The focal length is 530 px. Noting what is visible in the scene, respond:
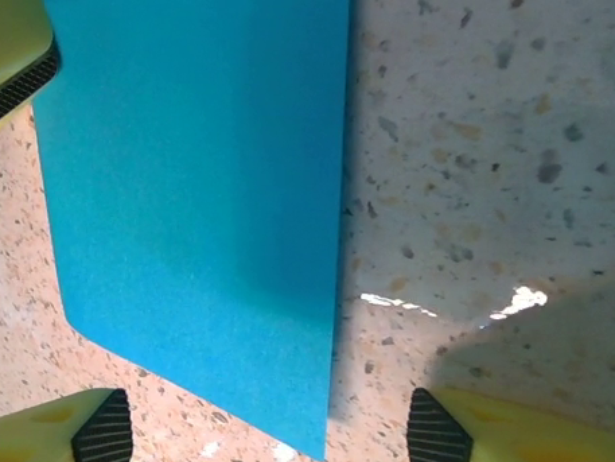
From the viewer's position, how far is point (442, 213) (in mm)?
85

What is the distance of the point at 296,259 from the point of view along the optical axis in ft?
0.341

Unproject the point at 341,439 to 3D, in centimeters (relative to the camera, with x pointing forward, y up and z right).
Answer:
(11.6, -4.5, 0.7)

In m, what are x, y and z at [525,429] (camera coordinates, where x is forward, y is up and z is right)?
(0.075, -0.027, 0.030)

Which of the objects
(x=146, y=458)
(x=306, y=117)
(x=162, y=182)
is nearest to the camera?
(x=306, y=117)

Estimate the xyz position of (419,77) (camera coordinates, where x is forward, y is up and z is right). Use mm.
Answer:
(79, 23, 16)

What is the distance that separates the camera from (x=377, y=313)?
3.87 inches

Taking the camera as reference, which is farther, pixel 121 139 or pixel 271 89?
pixel 121 139

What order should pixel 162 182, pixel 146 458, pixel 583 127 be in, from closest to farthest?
pixel 583 127, pixel 162 182, pixel 146 458

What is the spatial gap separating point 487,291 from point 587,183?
22mm

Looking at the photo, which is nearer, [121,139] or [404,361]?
[404,361]

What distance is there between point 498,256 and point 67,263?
125 millimetres

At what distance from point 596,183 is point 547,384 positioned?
1.30 inches

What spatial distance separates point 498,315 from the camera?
86mm

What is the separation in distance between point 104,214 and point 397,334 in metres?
0.082

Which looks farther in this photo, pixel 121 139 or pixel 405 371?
pixel 121 139

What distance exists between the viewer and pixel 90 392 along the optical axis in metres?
0.084

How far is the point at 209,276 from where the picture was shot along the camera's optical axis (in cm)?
12.0

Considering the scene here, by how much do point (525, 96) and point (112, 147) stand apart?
0.301 feet

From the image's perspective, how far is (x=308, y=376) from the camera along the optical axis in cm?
11.4

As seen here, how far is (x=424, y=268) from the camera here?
90 millimetres

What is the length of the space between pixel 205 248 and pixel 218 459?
6.7 centimetres

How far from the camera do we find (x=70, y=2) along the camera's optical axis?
0.113 m
